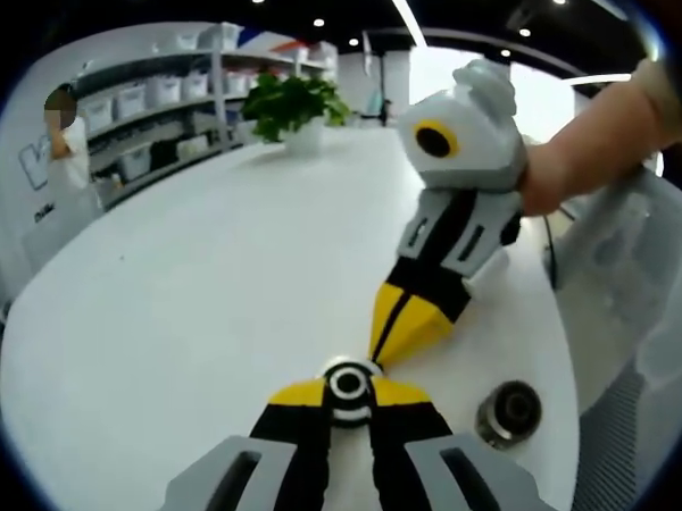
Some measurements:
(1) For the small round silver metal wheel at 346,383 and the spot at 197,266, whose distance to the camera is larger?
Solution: spot at 197,266
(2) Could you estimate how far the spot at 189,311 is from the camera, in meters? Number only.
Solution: 0.192
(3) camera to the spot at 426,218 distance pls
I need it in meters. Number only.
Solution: 0.164
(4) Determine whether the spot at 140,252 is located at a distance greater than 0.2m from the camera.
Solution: yes
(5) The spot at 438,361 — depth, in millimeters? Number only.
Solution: 145
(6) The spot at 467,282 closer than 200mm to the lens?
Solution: yes
